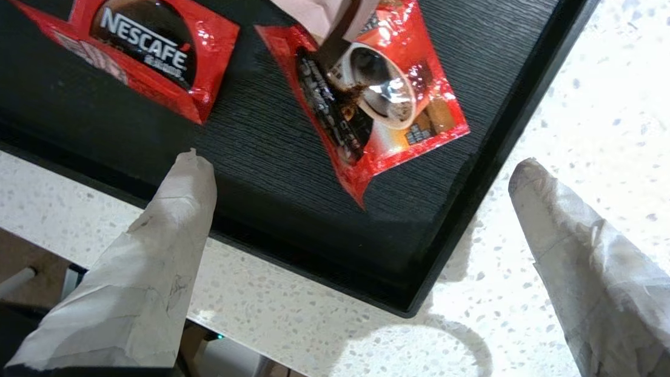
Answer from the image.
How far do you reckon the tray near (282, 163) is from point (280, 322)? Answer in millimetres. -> That's roughly 84 mm.
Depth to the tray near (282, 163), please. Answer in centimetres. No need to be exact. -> I'd estimate 16 cm.
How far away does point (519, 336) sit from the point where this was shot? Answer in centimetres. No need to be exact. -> 18 cm, roughly.
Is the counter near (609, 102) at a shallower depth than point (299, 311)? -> Yes.
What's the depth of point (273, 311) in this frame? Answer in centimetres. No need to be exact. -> Somewhere near 19 cm.
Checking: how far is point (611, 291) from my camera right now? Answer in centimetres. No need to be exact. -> That's 7 cm.
